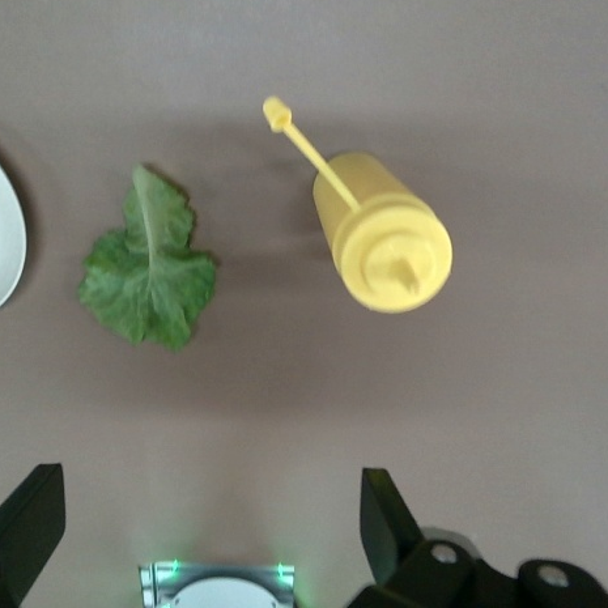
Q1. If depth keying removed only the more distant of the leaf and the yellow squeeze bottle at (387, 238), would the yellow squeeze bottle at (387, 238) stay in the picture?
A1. Yes

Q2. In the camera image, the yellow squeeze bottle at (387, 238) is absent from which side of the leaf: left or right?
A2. Left

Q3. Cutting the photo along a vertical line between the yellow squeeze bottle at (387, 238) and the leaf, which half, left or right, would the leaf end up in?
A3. Left

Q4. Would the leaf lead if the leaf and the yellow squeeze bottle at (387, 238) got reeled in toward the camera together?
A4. No

